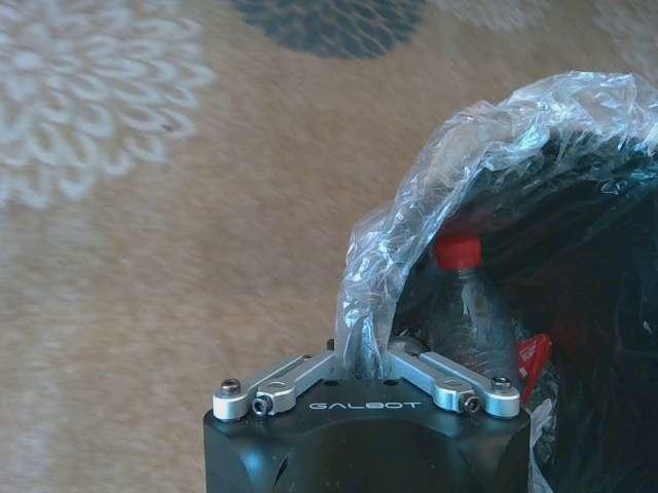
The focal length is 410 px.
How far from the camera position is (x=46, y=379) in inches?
14.96

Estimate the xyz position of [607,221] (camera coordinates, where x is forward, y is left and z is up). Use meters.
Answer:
(0.220, -0.152, 0.017)

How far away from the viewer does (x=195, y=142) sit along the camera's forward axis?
0.52 metres

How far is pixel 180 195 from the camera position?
19.10 inches

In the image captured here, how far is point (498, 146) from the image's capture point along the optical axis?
0.535 ft

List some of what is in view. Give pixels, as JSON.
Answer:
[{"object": "clear plastic bottle", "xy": [468, 309]}, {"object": "clear liner", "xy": [483, 154]}]

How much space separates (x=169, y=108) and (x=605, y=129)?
507 millimetres

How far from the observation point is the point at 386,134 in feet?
1.95

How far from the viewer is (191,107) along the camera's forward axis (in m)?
0.54

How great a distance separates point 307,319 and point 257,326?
56mm

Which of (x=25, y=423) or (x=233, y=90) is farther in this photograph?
(x=233, y=90)

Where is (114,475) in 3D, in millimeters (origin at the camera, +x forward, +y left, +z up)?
(362, 195, -202)

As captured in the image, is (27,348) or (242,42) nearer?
(27,348)

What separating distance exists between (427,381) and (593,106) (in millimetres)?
141

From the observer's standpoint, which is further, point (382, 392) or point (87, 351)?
point (87, 351)

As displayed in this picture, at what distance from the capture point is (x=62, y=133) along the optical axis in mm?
485

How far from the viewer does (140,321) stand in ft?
1.37

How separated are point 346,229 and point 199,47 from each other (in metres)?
0.35
